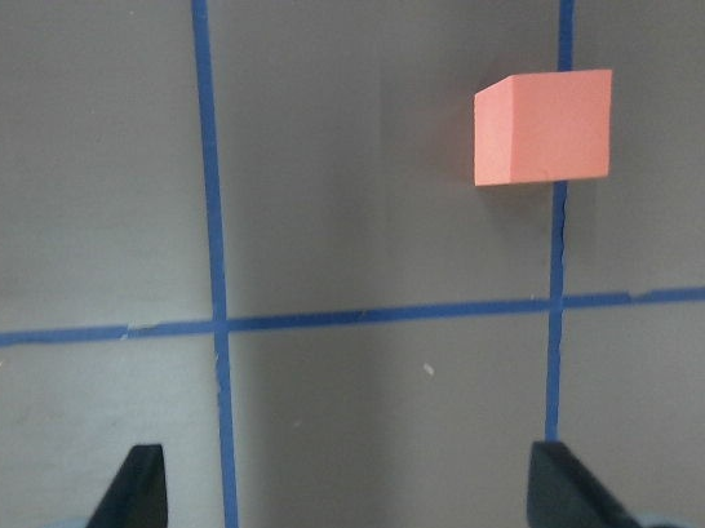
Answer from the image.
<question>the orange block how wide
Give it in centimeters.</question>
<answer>7.8 cm.</answer>
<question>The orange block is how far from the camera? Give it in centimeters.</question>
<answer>34.4 cm.</answer>
